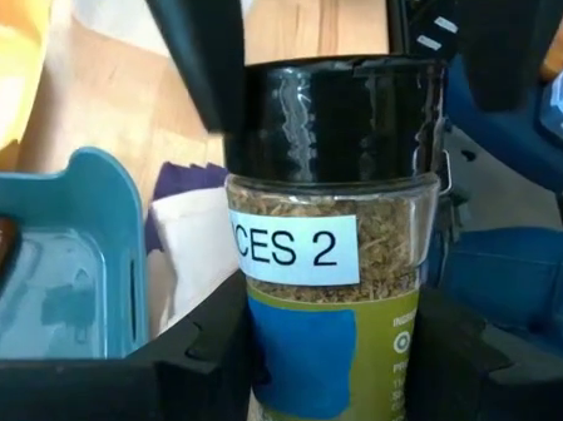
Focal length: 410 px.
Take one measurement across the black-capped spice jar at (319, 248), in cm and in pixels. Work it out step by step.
True span ~ 3.6 cm
Edges: (238, 248), (426, 248)
Span in the image = 426 - 238 = 188 px
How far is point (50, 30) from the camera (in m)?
0.308
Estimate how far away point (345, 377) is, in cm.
7.8
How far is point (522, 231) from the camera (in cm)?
74.5
